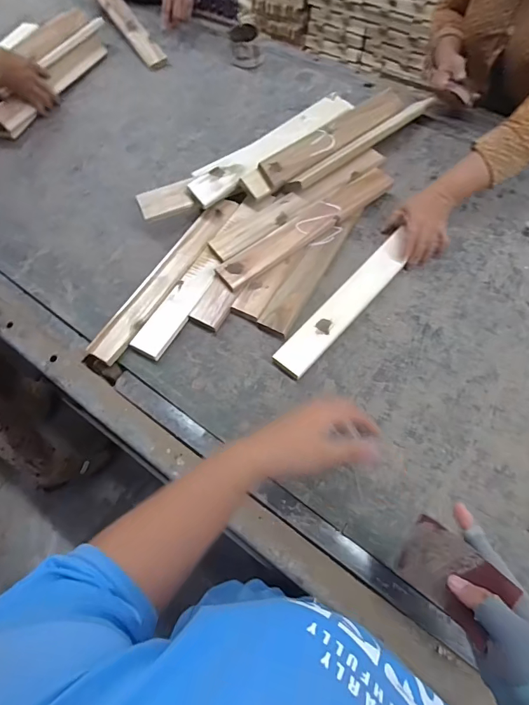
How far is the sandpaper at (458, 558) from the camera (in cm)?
37.9
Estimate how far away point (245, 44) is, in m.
0.940
